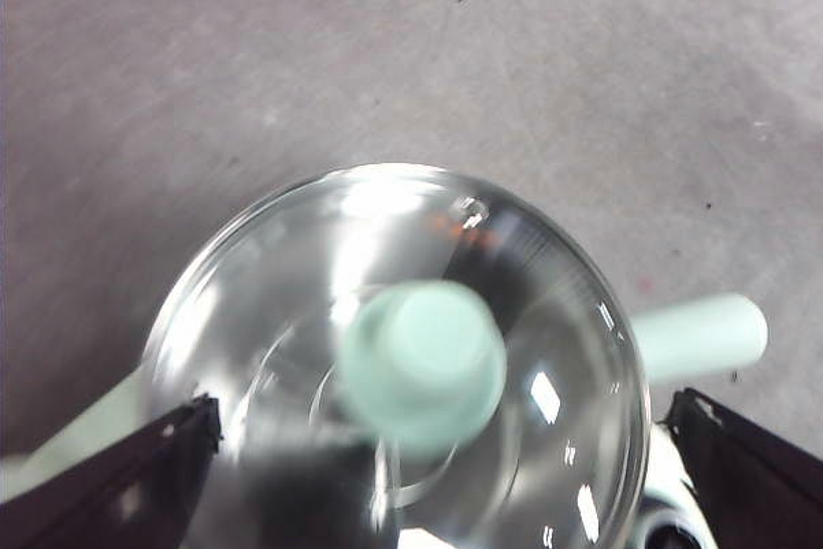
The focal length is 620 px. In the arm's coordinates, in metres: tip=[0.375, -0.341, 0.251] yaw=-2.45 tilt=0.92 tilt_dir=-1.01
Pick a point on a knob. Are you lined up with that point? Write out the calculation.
Knob: at (422, 364)
Spot straight below the gripper: (400, 507)
Offset right in the picture ≈ -0.003 m
Offset up in the picture ≈ 0.021 m
Picture right, in the arm's axes = (cos(yaw), sin(yaw)) = (cos(-2.45), sin(-2.45)) = (-0.770, -0.638)
Picture up, in the arm's axes = (-sin(yaw), cos(yaw)) = (0.638, -0.770)
Move = offset right × picture right + offset up × picture up = -0.003 × (-0.770, -0.638) + 0.021 × (0.638, -0.770) = (0.016, -0.014) m
New position = tip + move = (0.375, -0.341) + (0.016, -0.014) = (0.391, -0.355) m
Distance to move = √(0.016² + (-0.014)²) = 0.021 m
Lined up (within 0.02 m)? 0.021 ≥ 0.02, so no
